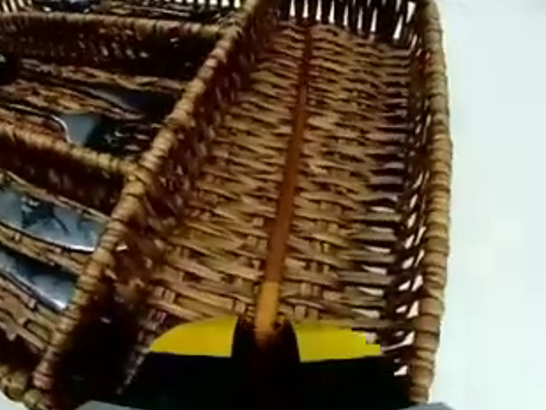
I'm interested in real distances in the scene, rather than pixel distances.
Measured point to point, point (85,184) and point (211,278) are 6.4 cm apart.
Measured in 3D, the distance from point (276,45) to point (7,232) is 18.4 cm.
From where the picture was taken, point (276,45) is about 21.2 cm away.
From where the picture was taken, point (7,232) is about 14.7 cm away.
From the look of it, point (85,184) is 13.9 cm from the camera.
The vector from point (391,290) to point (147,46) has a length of 16.6 cm.
